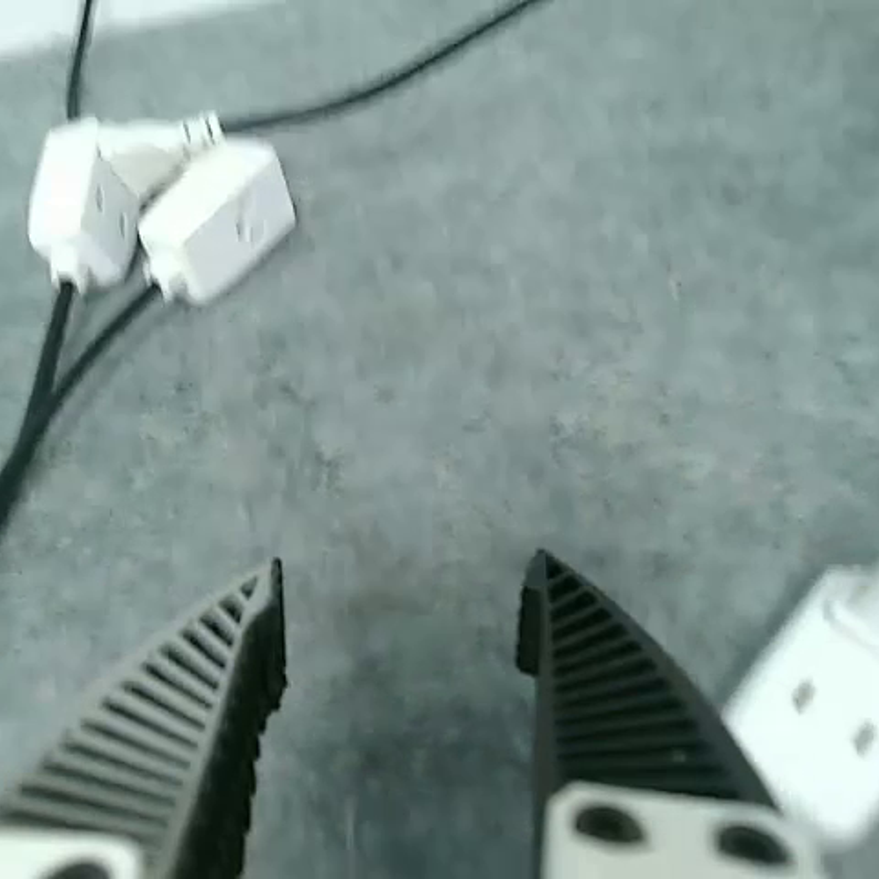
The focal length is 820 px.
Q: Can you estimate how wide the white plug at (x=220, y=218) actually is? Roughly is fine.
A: Probably around 3 cm.
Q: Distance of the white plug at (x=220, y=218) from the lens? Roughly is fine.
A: Its depth is about 25 cm.
